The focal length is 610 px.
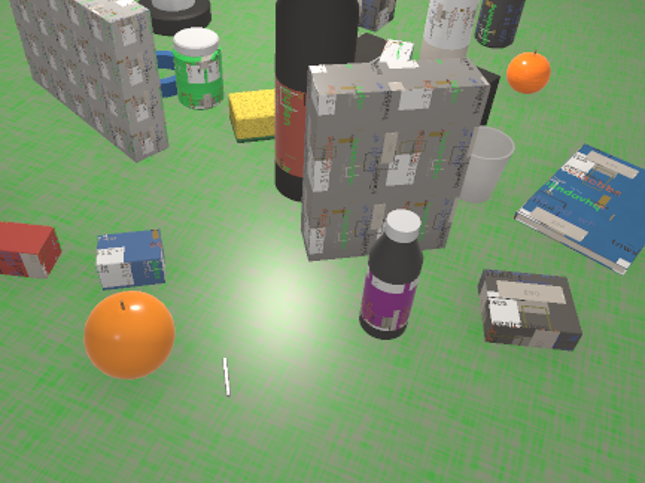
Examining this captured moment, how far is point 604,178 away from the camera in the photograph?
0.817 metres

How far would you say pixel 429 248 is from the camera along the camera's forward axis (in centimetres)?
71.5

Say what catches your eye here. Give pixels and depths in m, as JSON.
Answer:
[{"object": "box", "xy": [528, 310], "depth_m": 0.621}, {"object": "jar", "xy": [198, 67], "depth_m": 0.847}, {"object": "book", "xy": [601, 207], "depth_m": 0.772}]

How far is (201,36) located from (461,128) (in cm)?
43.4

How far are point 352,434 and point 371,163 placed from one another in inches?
10.19

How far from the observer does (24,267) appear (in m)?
0.638

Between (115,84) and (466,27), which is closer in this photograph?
(115,84)

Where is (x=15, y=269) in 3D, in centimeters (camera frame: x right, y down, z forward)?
(-32.8, 2.9, 64.1)

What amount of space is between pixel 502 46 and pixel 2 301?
0.895m

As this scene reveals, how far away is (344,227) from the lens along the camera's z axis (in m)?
0.664

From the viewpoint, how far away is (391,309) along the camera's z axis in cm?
58.6

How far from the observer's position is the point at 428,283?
679mm

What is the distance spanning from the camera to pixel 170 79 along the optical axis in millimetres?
912

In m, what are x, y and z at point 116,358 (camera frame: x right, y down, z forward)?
(-0.178, 0.101, 0.521)

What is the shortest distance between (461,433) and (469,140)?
0.918 ft

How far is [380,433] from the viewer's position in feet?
1.792
